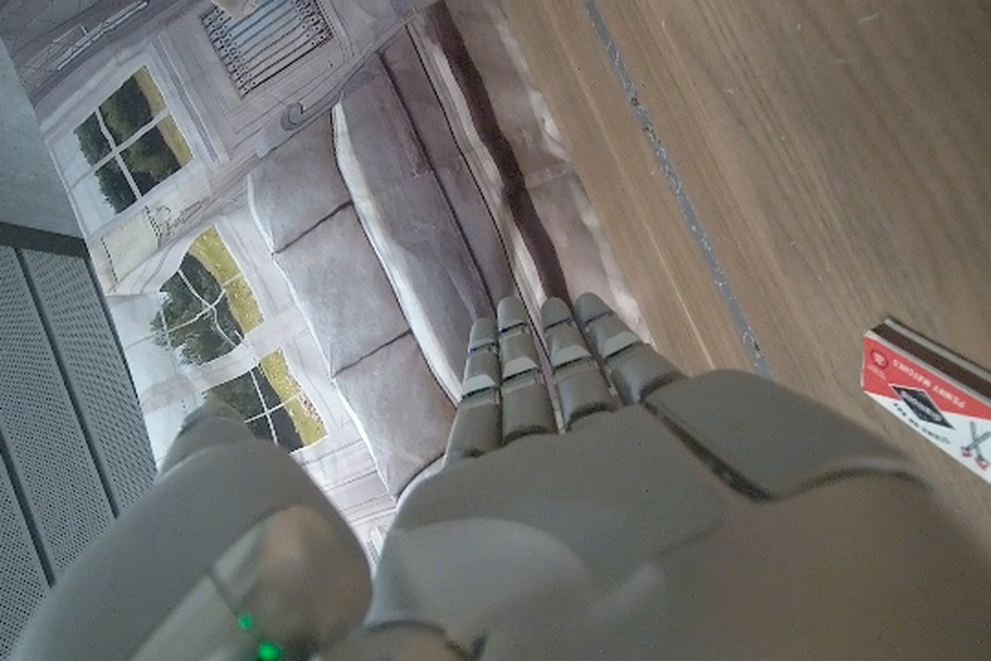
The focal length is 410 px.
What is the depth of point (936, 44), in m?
0.12
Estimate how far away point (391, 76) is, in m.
0.59
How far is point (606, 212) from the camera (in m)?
0.53
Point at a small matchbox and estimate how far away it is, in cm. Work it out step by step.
Pixel: (946, 399)
Endpoints: (926, 437), (967, 360)
Apparent size = √((967 − 926)² + (437 − 360)²) = 87 px
Real size ≈ 3.4 cm
Depth = focal length × real size ÷ apparent size = 410 × 3.4 ÷ 87 = 16.0 cm
